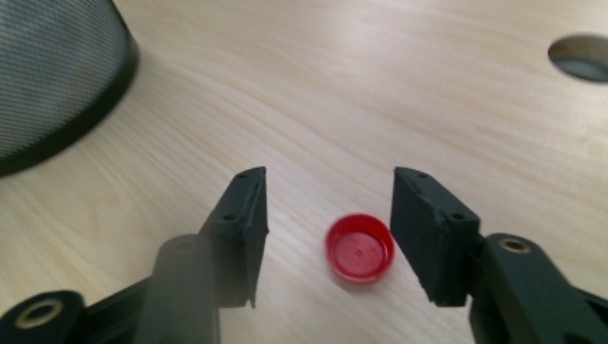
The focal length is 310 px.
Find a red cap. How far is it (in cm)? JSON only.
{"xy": [360, 250], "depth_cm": 15.2}
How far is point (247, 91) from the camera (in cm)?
23.3
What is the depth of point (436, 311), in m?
0.14
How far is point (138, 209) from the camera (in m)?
0.19
